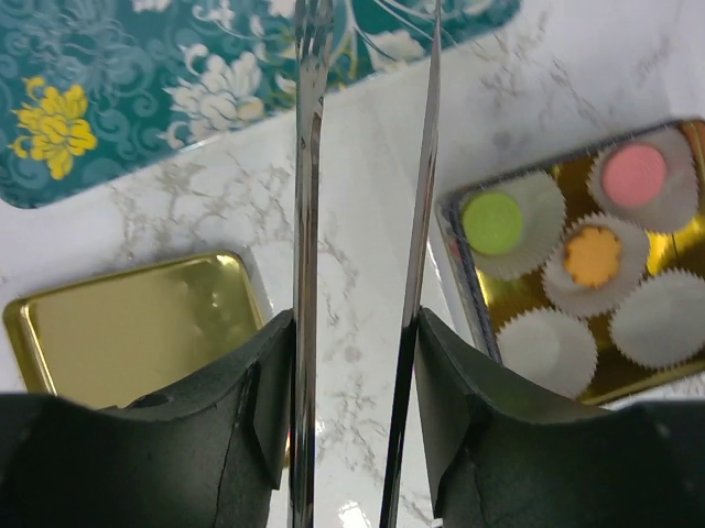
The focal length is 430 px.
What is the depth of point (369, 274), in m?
0.32
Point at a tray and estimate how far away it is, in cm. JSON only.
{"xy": [114, 85], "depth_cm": 28.8}
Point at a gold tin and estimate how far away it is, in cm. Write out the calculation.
Pixel: (101, 341)
Opposite edges: (20, 366), (255, 303)
Span in the image = √((255 - 20)² + (366 - 303)²) = 243 px
Actual span ≈ 17.3 cm
Distance from the camera = focal length · actual span / span in the image = 430 · 17.3 / 243 = 30.6 cm
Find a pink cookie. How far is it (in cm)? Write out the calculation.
Pixel: (635, 171)
Opposite edges: (610, 199), (658, 151)
Span in the image = √((658 - 610)² + (199 - 151)²) = 68 px
Actual span ≈ 4.6 cm
Distance from the camera = focal length · actual span / span in the image = 430 · 4.6 / 68 = 29.1 cm
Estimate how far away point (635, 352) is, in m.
0.31
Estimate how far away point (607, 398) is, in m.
0.30
